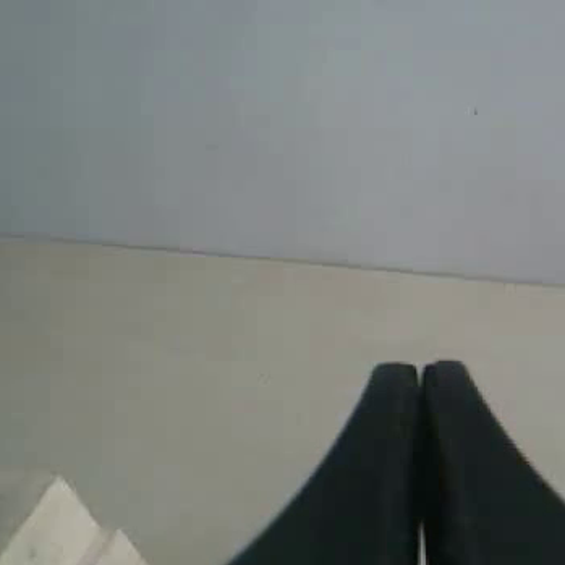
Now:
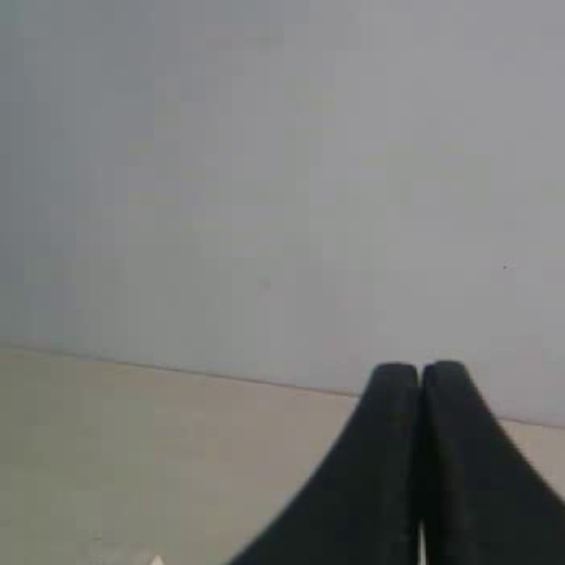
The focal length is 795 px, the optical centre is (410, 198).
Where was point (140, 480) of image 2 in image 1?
[98, 366]
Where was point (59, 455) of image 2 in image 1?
[12, 345]
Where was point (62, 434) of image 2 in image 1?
[15, 323]
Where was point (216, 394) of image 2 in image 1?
[176, 271]
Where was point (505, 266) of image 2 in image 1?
[475, 113]
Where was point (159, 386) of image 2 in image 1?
[116, 266]
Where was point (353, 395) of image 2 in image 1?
[322, 264]
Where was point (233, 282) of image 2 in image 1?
[176, 150]
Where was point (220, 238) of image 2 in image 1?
[153, 102]
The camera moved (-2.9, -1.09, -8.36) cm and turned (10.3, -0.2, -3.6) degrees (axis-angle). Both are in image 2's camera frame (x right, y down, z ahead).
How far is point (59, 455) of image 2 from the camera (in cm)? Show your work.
Match in image 1: (12, 345)
Lens distortion: small
Without the rotation = (12, 345) rotated by (-10.3, 0.2, 3.6) degrees = (-17, 472)
Shift in x = -17 - 59 = -76 px
Pixels from centre = -17 - 410 = -427 px
Depth = (focal length * move right - pixels from centre * move ahead) / shift = (795 * (-2.9) - (-427) * (-8.36)) / (-76) = (-2305.5 - 3569.72) / (-76) = -5875.22 / (-76) = 77.3 cm
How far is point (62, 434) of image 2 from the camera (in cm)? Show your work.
Match in image 1: (15, 323)
Lens distortion: small
Without the rotation = (15, 323) rotated by (-10.3, 0.2, 3.6) degrees = (-10, 448)
Shift in x = -10 - 62 = -72 px
Pixels from centre = -10 - 410 = -420 px
Depth = (focal length * move right - pixels from centre * move ahead) / shift = (795 * (-2.9) - (-420) * (-8.36)) / (-72) = (-2305.5 - 3511.2) / (-72) = -5816.7 / (-72) = 80.8 cm
